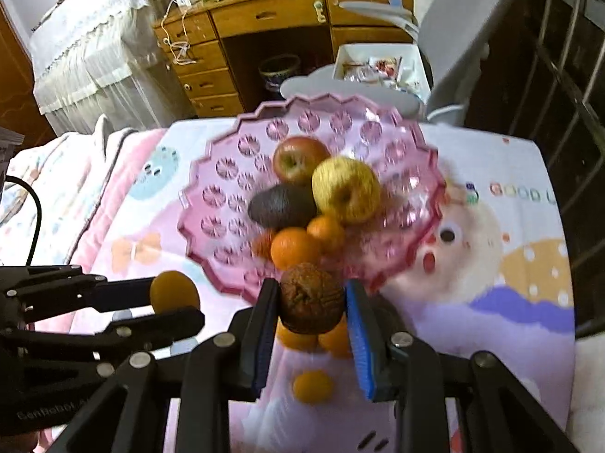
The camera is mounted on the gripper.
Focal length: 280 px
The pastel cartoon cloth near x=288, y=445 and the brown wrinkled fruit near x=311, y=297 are 21cm apart.
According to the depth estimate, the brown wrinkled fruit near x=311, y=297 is 11cm from the camera.
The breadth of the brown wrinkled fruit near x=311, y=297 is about 3cm.
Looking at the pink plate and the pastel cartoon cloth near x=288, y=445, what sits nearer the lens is the pastel cartoon cloth.
